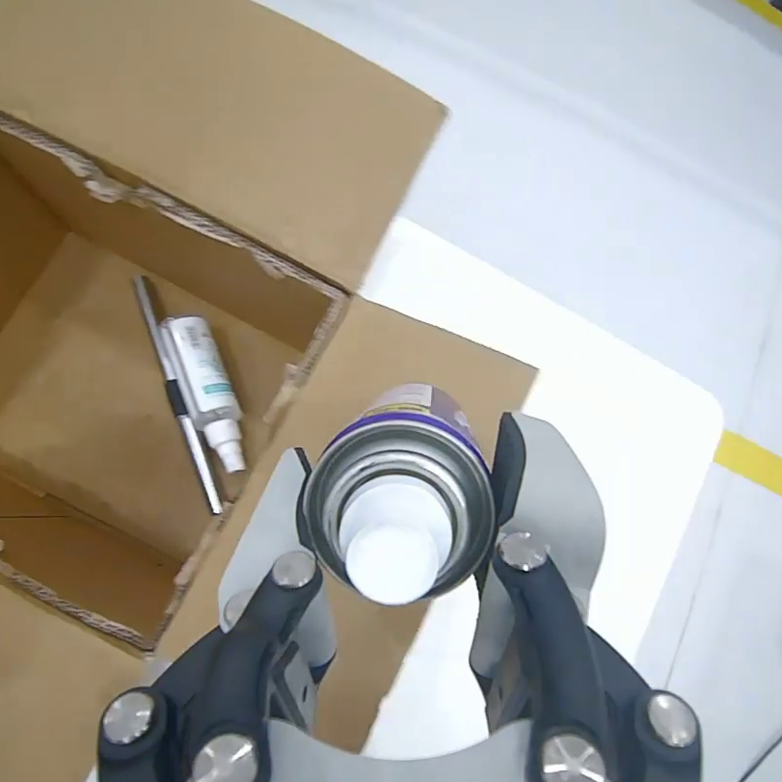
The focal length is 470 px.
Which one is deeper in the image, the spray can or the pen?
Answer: pen
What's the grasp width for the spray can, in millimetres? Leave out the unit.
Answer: 42
